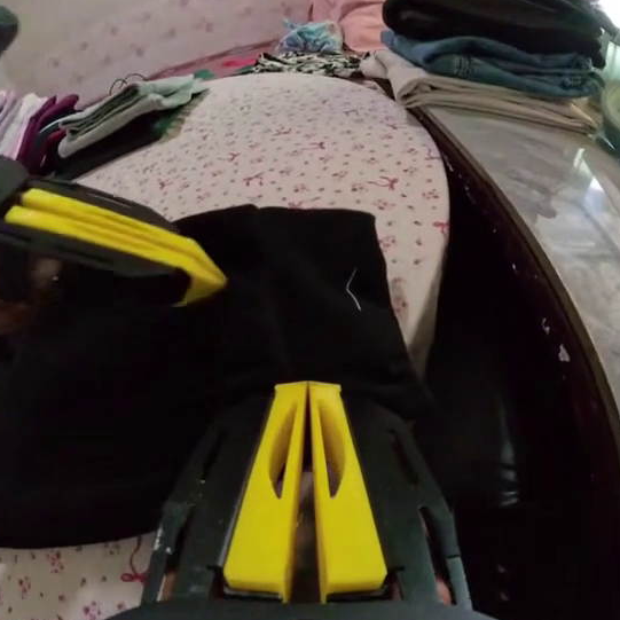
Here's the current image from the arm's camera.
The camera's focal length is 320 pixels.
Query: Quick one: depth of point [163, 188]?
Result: About 427 mm from the camera.
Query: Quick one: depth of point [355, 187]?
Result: About 354 mm from the camera.
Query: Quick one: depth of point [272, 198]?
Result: About 357 mm from the camera.
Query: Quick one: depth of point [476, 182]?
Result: About 337 mm from the camera.
